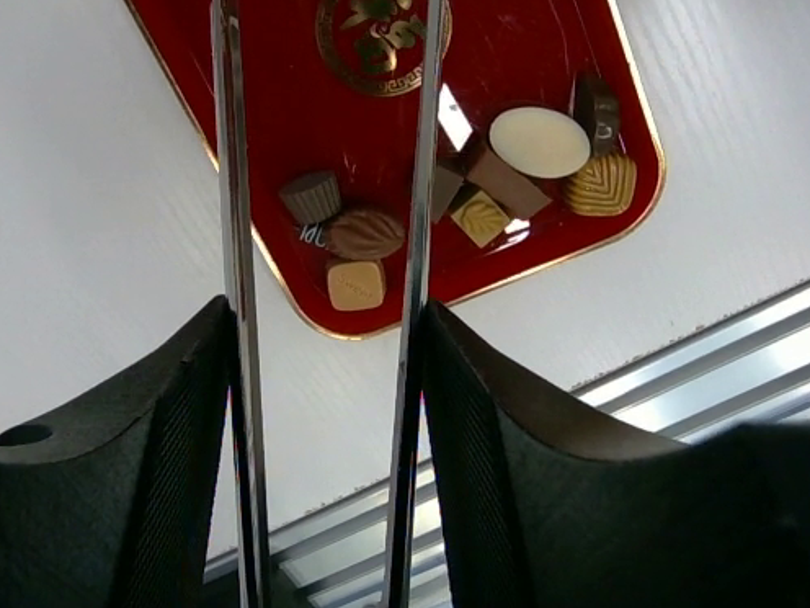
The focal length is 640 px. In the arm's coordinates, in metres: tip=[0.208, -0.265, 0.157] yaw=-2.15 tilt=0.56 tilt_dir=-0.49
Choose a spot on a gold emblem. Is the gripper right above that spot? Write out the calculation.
Gold emblem: at (373, 7)
Spot straight below the gripper: (345, 179)
Offset right in the image ~ 0.010 m
Offset up in the image ~ 0.072 m
Image right, in the arm's axes = (cos(yaw), sin(yaw)) = (cos(-2.15), sin(-2.15)) = (-0.547, -0.837)
Image up, in the arm's axes = (-sin(yaw), cos(yaw)) = (0.837, -0.547)
Move = offset right * image right + offset up * image up = 0.010 * (-0.547, -0.837) + 0.072 * (0.837, -0.547) = (0.055, -0.048) m
Target = tip + move = (0.208, -0.265) + (0.055, -0.048) = (0.263, -0.313) m
Distance to move = sqrt(0.055**2 + (-0.048)**2) = 0.073 m
Lined up (within 0.02 m)? 0.073 >= 0.02, so no
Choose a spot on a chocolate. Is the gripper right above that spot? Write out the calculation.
Chocolate: at (364, 234)
Spot straight below the gripper: (345, 179)
Offset right in the image ~ 0.009 m
Offset up in the image ~ -0.019 m
Image right, in the arm's axes = (cos(yaw), sin(yaw)) = (cos(-2.15), sin(-2.15)) = (-0.547, -0.837)
Image up, in the arm's axes = (-sin(yaw), cos(yaw)) = (0.837, -0.547)
Move = offset right * image right + offset up * image up = 0.009 * (-0.547, -0.837) + (-0.019) * (0.837, -0.547) = (-0.021, 0.003) m
Target = tip + move = (0.208, -0.265) + (-0.021, 0.003) = (0.187, -0.262) m
Distance to move = sqrt((-0.021)**2 + 0.003**2) = 0.021 m
Lined up (within 0.02 m)? 0.021 >= 0.02, so no
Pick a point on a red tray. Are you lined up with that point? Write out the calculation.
Red tray: at (536, 22)
Spot straight below the gripper: (345, 179)
Offset right in the image ~ 0.075 m
Offset up in the image ~ 0.067 m
Image right, in the arm's axes = (cos(yaw), sin(yaw)) = (cos(-2.15), sin(-2.15)) = (-0.547, -0.837)
Image up, in the arm's axes = (-sin(yaw), cos(yaw)) = (0.837, -0.547)
Move = offset right * image right + offset up * image up = 0.075 * (-0.547, -0.837) + 0.067 * (0.837, -0.547) = (0.015, -0.099) m
Target = tip + move = (0.208, -0.265) + (0.015, -0.099) = (0.223, -0.364) m
Distance to move = sqrt(0.015**2 + (-0.099)**2) = 0.100 m
Lined up (within 0.02 m)? 0.100 >= 0.02, so no
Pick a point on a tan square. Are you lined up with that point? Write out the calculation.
Tan square: at (355, 283)
Spot straight below the gripper: (345, 179)
Offset right in the image ~ 0.005 m
Offset up in the image ~ -0.046 m
Image right, in the arm's axes = (cos(yaw), sin(yaw)) = (cos(-2.15), sin(-2.15)) = (-0.547, -0.837)
Image up, in the arm's axes = (-sin(yaw), cos(yaw)) = (0.837, -0.547)
Move = offset right * image right + offset up * image up = 0.005 * (-0.547, -0.837) + (-0.046) * (0.837, -0.547) = (-0.041, 0.021) m
Target = tip + move = (0.208, -0.265) + (-0.041, 0.021) = (0.167, -0.244) m
Distance to move = sqrt((-0.041)**2 + 0.021**2) = 0.046 m
Lined up (within 0.02 m)? 0.046 >= 0.02, so no
